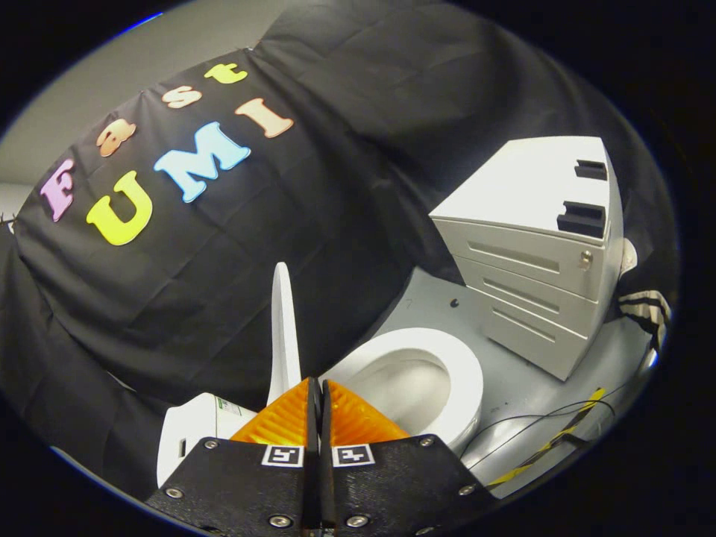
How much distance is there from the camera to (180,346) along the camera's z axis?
2.413ft

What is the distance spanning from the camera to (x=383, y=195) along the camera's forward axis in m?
1.121

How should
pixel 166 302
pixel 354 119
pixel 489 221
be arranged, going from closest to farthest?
pixel 489 221, pixel 166 302, pixel 354 119

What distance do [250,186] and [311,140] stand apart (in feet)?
1.249

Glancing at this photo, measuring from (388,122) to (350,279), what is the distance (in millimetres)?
819

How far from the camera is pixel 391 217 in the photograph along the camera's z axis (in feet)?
3.862

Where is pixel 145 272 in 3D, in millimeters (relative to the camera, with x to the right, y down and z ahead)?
(-809, 8, 681)

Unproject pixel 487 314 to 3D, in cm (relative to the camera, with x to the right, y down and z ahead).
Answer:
(35.8, 13.7, 59.2)

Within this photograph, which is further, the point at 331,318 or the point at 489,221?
the point at 331,318

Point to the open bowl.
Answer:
[435, 373]

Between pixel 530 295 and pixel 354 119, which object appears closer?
pixel 530 295

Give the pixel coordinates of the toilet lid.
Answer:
(284, 328)

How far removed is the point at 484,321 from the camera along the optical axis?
0.634 metres

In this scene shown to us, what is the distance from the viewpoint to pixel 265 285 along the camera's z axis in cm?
90.1

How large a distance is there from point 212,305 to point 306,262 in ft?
1.403

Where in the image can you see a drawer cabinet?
[532,246]

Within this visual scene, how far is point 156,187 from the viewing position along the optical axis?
2.203 ft

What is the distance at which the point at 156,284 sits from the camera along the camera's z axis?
704mm

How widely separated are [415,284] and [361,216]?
470mm

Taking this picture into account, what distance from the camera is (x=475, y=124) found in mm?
704
